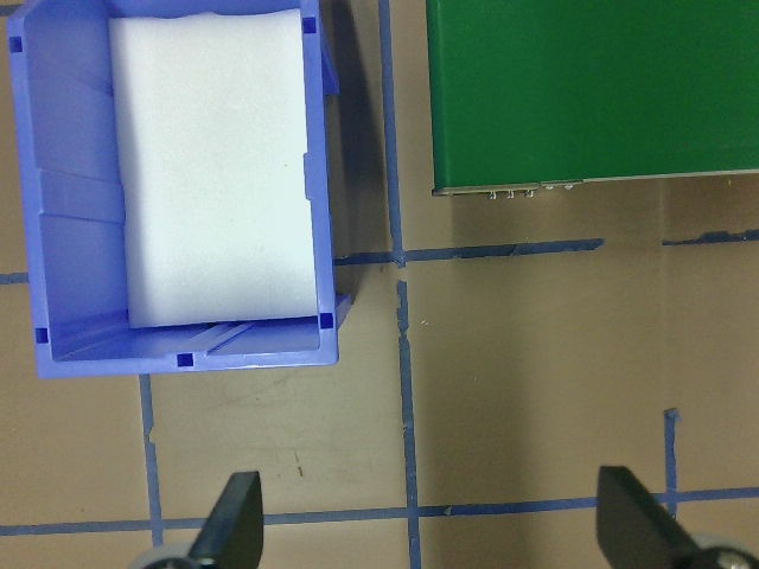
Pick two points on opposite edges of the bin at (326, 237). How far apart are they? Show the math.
Physical size ≈ 19.9 cm
Edge pixels: (23, 192), (327, 173)
Size in the image = √((327 - 23)² + (192 - 173)²) = 305 px
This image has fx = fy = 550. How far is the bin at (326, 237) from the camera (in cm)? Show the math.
Depth = focal length × physical size / size in the image = 550 × 19.9 / 305 = 35.9 cm
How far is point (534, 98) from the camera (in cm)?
41.0
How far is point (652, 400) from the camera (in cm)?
49.5
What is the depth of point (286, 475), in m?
0.508
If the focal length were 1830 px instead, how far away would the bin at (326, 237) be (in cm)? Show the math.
Depth = focal length × physical size / size in the image = 1830 × 19.9 / 305 = 119.4 cm
